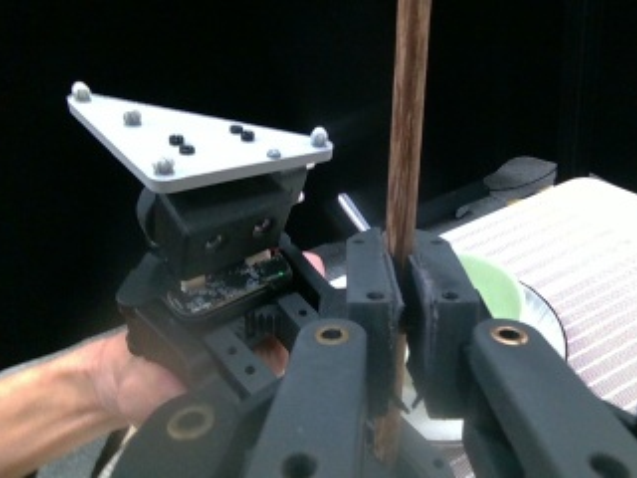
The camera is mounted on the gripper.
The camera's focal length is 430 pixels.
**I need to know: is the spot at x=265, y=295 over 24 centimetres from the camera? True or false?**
False.

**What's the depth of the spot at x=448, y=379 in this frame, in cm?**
7.6

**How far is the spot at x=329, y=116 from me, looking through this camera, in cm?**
132.4

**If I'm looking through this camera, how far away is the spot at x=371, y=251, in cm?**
9.8

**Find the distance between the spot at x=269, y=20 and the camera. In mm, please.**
1136

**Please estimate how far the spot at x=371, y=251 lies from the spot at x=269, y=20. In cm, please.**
119.3

